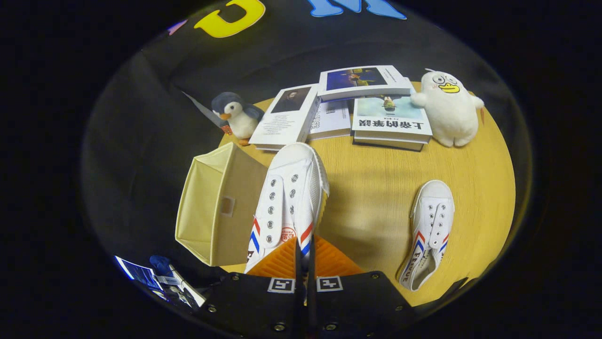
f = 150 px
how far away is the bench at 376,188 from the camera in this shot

29.8 centimeters

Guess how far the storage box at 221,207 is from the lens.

21.8 centimeters

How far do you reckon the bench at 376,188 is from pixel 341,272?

25.6 centimeters

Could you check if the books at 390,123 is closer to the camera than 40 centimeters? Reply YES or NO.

YES

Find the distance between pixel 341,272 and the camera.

7.6 centimeters

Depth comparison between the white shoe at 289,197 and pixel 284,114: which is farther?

pixel 284,114

